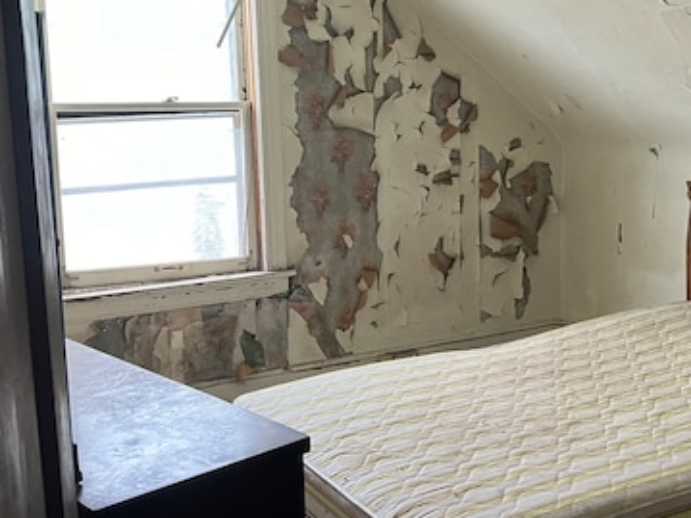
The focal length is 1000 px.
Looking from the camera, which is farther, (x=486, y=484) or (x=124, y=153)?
(x=124, y=153)

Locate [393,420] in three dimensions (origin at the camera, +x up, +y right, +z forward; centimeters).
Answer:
(-41, 12, 255)

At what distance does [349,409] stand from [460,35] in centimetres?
192

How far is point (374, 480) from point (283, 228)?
70.5 inches

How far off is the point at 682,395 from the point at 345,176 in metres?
1.74

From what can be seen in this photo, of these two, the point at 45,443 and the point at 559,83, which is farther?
the point at 559,83

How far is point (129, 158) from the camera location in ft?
11.9

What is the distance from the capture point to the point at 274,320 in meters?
3.93

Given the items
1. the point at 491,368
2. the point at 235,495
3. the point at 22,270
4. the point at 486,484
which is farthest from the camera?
the point at 491,368

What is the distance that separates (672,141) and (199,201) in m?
1.82

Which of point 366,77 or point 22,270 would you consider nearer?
point 22,270

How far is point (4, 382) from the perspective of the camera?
0.59 metres

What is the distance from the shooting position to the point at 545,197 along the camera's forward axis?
14.4 ft

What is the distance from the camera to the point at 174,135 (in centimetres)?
370

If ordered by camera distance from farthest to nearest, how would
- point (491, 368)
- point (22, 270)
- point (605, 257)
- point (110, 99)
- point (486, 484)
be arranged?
point (605, 257) → point (110, 99) → point (491, 368) → point (486, 484) → point (22, 270)

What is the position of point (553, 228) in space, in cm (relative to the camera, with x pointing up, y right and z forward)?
(14, 94, 443)

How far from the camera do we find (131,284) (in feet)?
12.1

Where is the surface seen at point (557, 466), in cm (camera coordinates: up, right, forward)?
(-46, 47, 221)

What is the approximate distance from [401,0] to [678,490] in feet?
8.01

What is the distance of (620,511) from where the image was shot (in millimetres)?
2009

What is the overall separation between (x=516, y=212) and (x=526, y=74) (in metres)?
0.66

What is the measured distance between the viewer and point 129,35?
357cm

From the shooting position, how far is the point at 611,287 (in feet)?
13.9
